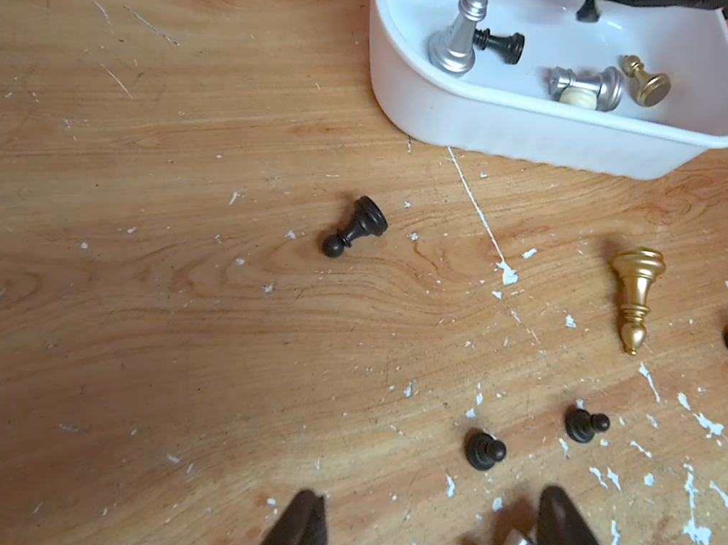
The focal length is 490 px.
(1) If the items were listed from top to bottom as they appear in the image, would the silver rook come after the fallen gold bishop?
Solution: No
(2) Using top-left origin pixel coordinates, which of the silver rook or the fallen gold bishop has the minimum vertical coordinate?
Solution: The silver rook
